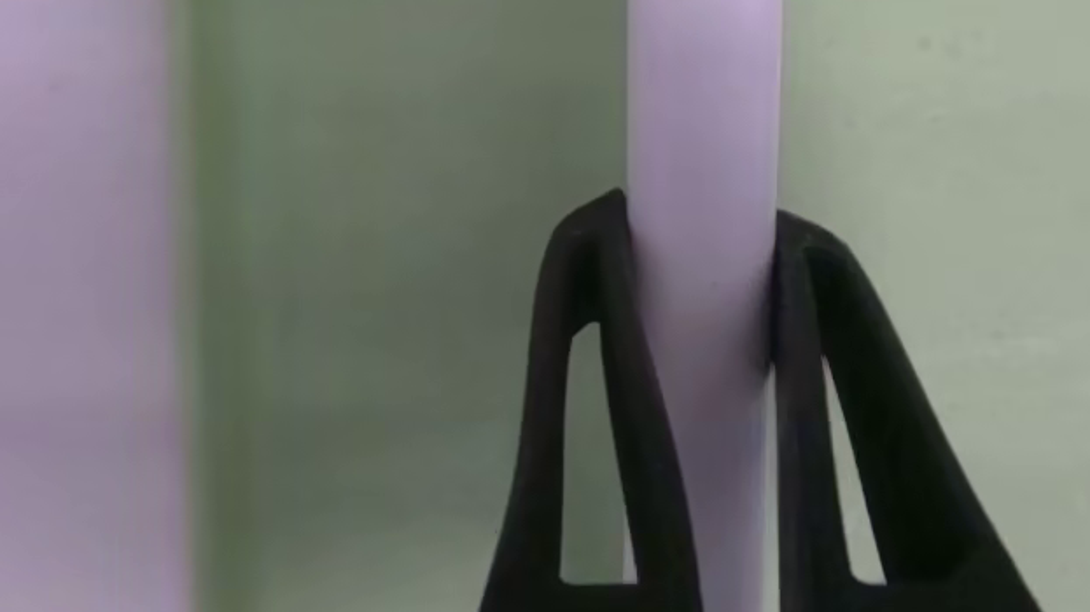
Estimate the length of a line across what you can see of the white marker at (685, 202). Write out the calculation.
Physical size ≈ 1.9 cm
Edge pixels: (628, 202), (775, 204)
Size in the image = √((775 - 628)² + (204 - 202)²) = 147 px
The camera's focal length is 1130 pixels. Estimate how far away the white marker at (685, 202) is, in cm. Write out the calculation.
Depth = focal length · physical size / size in the image = 1130 · 1.9 / 147 = 14.6 cm
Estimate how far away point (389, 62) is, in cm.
15.0
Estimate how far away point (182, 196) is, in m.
0.154
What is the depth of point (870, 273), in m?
0.154
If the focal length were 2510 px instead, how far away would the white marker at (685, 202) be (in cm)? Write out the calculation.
Depth = focal length · physical size / size in the image = 2510 · 1.9 / 147 = 32.4 cm
